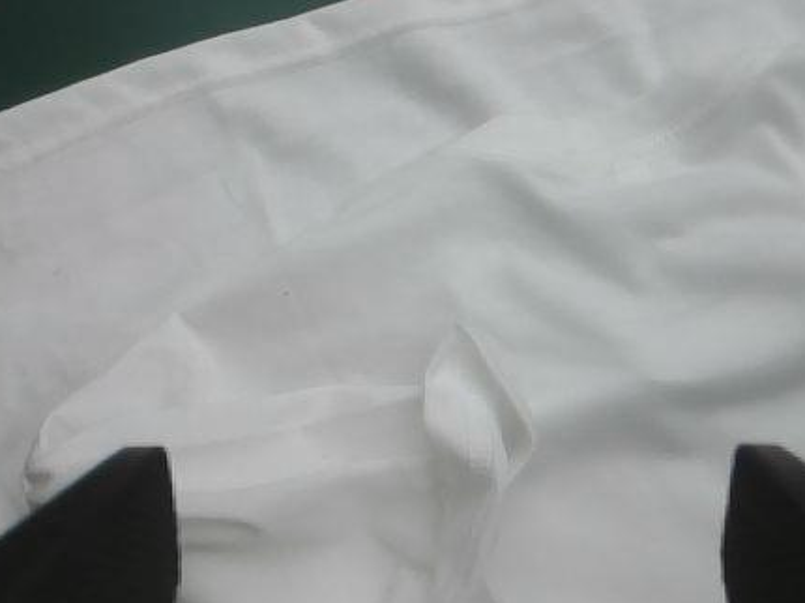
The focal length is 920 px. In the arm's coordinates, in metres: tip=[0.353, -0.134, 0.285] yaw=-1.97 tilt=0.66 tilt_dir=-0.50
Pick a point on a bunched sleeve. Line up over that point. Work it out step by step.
Bunched sleeve: at (326, 444)
Spot straight below the gripper: (414, 536)
Offset right in the picture ≈ -0.031 m
Offset up in the picture ≈ 0.032 m
Picture right, in the arm's axes = (cos(yaw), sin(yaw)) = (cos(-1.97), sin(-1.97)) = (-0.389, -0.921)
Picture up, in the arm's axes = (-sin(yaw), cos(yaw)) = (0.921, -0.389)
Move = offset right × picture right + offset up × picture up = -0.031 × (-0.389, -0.921) + 0.032 × (0.921, -0.389) = (0.042, 0.016) m
New position = tip + move = (0.353, -0.134) + (0.042, 0.016) = (0.395, -0.118) m
Distance to move = √(0.042² + 0.016²) = 0.045 m
Already lined up (within 0.02 m)? 0.045 ≥ 0.02, so no
